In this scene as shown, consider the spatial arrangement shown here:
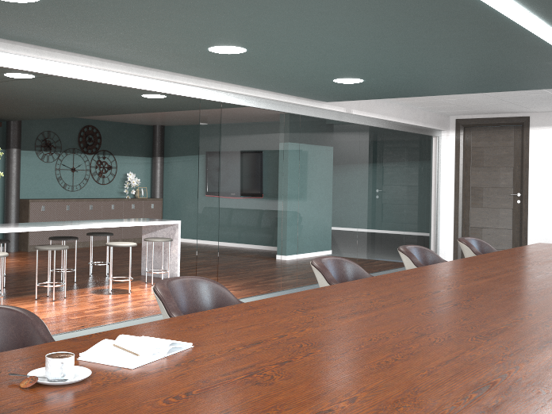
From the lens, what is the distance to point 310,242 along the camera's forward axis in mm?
7486

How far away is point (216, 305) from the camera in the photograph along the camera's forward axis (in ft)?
10.0

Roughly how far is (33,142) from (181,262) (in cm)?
350

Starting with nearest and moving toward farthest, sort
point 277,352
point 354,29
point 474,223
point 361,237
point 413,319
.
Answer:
point 277,352 → point 413,319 → point 354,29 → point 361,237 → point 474,223

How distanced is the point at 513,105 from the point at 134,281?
5086 mm

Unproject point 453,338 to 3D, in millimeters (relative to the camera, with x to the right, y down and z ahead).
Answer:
(548, 405, 2220)

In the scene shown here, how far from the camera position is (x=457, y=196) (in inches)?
403

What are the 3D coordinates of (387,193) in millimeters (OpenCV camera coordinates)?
(1403, -168, 8920)

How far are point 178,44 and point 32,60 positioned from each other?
40.1 inches

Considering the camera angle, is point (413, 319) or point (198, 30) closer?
point (413, 319)

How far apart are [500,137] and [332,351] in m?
8.57

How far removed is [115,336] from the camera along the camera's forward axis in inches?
83.1

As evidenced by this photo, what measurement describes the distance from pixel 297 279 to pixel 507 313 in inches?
185

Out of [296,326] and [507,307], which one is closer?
[296,326]

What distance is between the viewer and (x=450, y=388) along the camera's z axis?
1.68m

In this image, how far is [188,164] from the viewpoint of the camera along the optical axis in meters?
13.3

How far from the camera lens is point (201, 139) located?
237 inches

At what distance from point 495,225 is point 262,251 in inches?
179

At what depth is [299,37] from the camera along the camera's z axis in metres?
4.11

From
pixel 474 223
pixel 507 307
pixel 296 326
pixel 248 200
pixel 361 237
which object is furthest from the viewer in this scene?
pixel 474 223

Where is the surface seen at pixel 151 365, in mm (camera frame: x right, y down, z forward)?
(-316, 402, 1801)

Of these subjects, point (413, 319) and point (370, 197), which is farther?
point (370, 197)

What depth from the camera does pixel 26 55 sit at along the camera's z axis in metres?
4.48
